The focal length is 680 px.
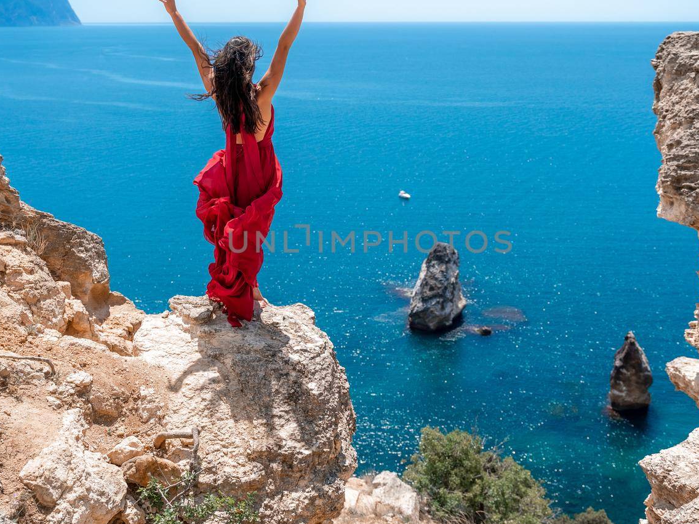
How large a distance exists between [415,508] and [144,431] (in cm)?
1124

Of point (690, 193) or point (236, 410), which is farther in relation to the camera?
point (690, 193)

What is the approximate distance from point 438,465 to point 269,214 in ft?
54.9

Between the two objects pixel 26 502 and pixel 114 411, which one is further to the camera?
pixel 114 411

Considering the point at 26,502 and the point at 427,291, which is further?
the point at 427,291

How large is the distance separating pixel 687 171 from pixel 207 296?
927 cm

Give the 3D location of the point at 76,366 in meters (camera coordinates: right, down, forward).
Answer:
(-2.77, 1.06, 7.04)

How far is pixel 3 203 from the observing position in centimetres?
891

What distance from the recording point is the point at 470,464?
22.4m

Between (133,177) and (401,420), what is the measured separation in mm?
45921

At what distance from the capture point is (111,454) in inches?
250

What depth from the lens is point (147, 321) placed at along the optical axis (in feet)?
27.9

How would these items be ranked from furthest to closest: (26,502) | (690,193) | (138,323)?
1. (690,193)
2. (138,323)
3. (26,502)

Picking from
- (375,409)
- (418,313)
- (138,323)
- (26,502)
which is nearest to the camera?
(26,502)

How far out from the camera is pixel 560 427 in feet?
108

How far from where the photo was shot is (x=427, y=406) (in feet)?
116

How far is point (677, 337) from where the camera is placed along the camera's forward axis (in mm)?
40314

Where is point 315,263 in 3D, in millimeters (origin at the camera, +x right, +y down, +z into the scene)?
(-2518, 102, 51684)

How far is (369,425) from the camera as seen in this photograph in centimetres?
3381

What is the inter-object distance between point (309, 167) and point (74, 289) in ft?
216

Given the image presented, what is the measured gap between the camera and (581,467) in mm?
30089

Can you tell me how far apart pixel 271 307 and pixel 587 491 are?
24349mm

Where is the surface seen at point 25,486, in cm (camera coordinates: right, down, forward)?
(-259, 180, 559)
